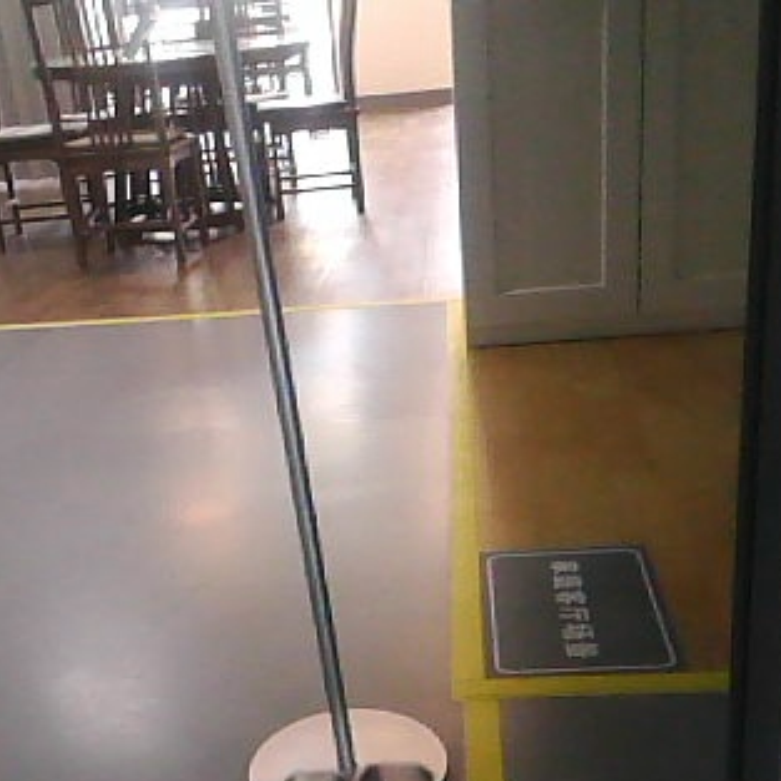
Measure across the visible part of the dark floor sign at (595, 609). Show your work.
Real span ≈ 29.0 cm
Edges: (488, 613), (662, 608)
Span in the image = sqrt((662 - 488)^2 + (613 - 608)^2) = 174 px
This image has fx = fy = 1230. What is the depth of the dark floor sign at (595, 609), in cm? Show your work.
Depth = focal length * real span / span in the image = 1230 * 29.0 / 174 = 205.0 cm
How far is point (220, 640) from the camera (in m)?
2.123
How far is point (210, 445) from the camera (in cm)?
302.2
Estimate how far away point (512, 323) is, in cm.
355.1
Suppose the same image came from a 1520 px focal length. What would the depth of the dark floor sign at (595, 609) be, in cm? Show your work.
Depth = focal length * real span / span in the image = 1520 * 29.0 / 174 = 253.3 cm
